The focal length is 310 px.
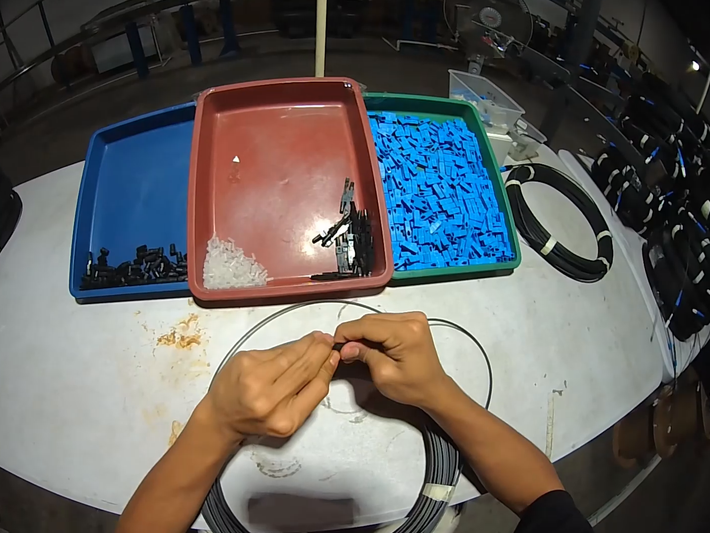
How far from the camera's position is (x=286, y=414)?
203 millimetres

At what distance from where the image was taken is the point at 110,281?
362 mm

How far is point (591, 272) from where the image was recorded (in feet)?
1.567

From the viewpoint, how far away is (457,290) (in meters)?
0.446

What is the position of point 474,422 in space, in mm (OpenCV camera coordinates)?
(123, 148, 260)

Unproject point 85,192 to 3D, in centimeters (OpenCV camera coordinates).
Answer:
(-44.6, -13.4, 36.5)

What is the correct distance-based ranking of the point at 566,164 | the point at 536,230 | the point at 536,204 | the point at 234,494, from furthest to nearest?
the point at 566,164, the point at 536,204, the point at 536,230, the point at 234,494

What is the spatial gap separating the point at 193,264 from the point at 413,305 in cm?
29.9

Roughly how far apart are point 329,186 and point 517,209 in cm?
35.5

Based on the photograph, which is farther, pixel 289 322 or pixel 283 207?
pixel 283 207

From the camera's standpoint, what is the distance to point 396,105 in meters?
0.491

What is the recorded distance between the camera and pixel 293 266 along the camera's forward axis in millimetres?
428

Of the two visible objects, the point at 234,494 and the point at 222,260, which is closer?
the point at 234,494

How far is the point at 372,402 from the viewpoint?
342mm

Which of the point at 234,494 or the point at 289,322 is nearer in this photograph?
the point at 234,494

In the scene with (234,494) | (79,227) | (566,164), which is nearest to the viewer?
(234,494)

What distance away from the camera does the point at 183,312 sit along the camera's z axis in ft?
1.225

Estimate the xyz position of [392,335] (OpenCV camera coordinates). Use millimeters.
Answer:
(33, 58, 258)

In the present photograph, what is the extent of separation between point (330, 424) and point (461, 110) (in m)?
0.561

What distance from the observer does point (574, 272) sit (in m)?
0.483

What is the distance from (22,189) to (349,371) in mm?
991

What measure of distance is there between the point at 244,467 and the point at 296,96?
0.563m

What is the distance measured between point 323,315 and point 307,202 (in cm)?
16.6
